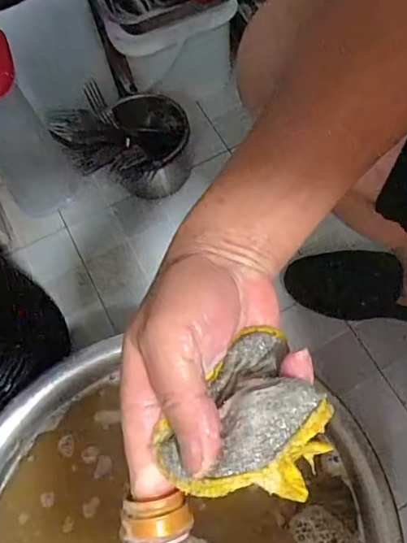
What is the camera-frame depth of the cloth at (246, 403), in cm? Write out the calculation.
Edge pixels: (153, 445), (331, 445)
True size across the view: about 8.5 cm
Size in the image = 331 - 153 = 178 px
Focal length: about 510 px
Distance from the camera = focal length * true size / size in the image = 510 * 8.5 / 178 = 24.4 cm
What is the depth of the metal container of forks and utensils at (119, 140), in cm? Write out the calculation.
Edge pixels: (49, 132), (190, 132)
True size across the view: about 22.0 cm
Size in the image = 190 - 49 = 141 px
Distance from the camera = focal length * true size / size in the image = 510 * 22.0 / 141 = 79.6 cm
